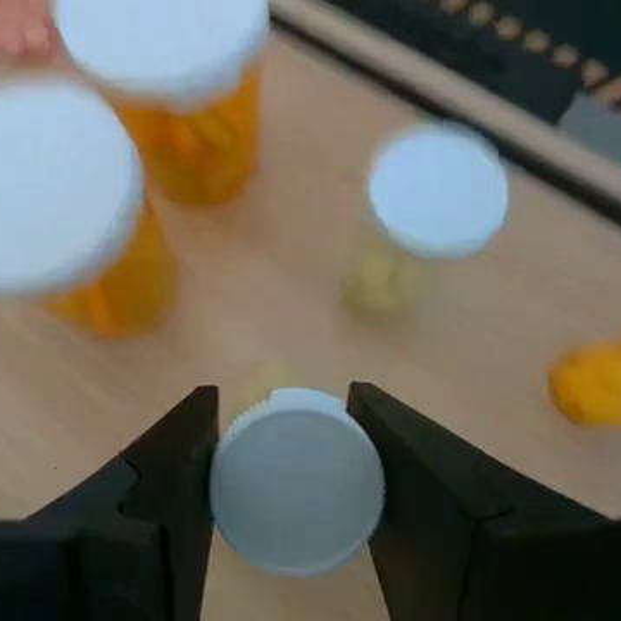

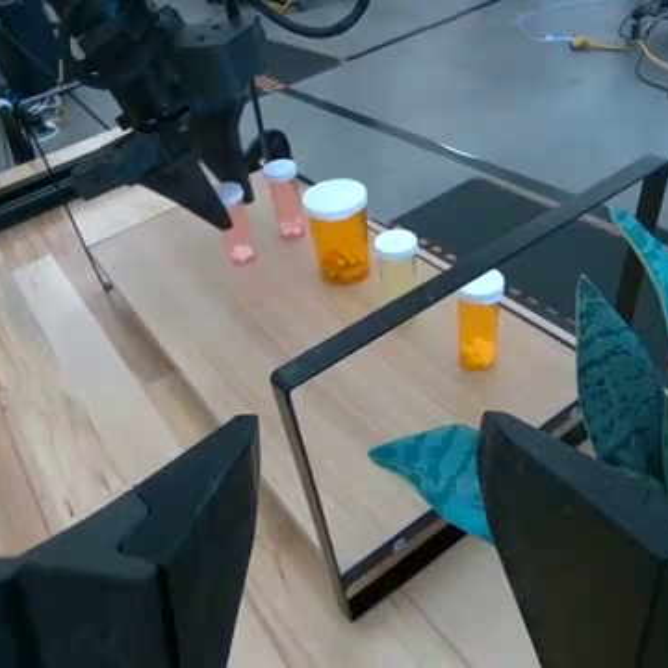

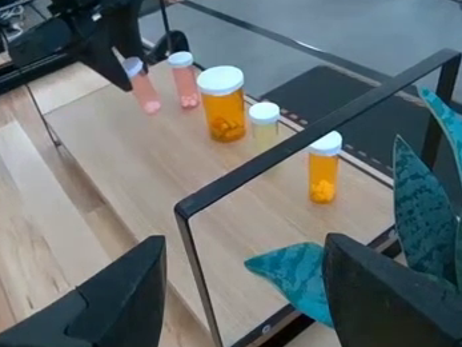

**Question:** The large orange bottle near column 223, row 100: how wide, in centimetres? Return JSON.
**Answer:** {"value_cm": 4.1}

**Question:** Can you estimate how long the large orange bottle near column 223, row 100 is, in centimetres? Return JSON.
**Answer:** {"value_cm": 7.7}

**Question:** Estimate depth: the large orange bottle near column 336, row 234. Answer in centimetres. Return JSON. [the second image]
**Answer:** {"value_cm": 41.9}

